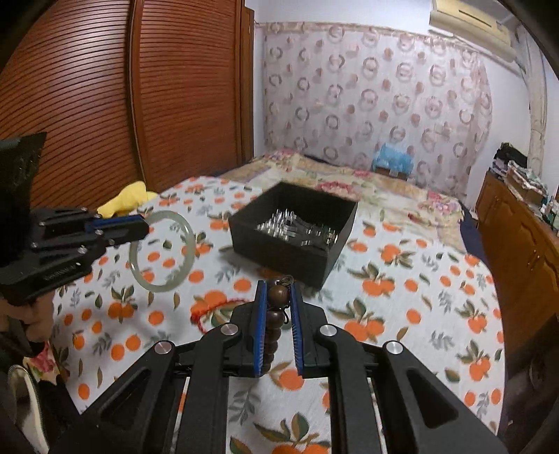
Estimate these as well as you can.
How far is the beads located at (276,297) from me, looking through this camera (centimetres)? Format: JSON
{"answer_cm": 11.2}
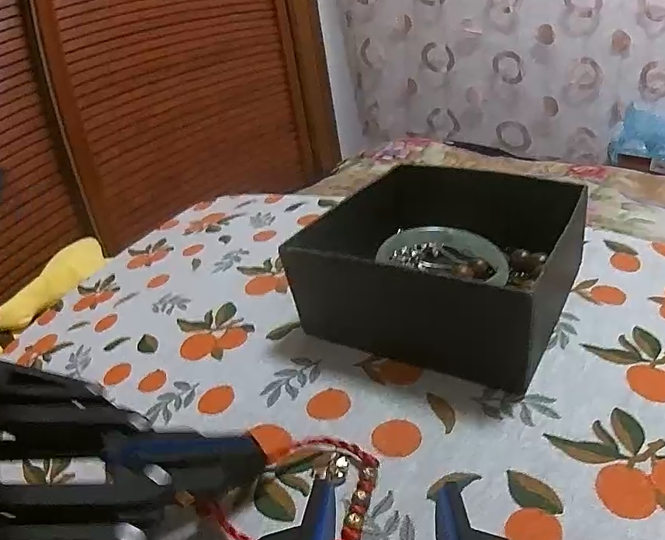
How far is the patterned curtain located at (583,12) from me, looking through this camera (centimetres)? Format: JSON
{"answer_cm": 155.8}
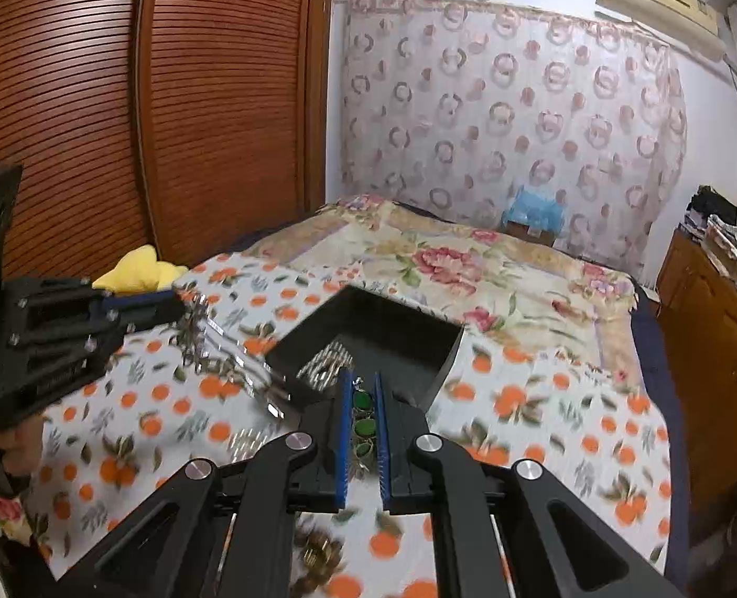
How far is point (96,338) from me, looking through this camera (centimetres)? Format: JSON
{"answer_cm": 11.6}
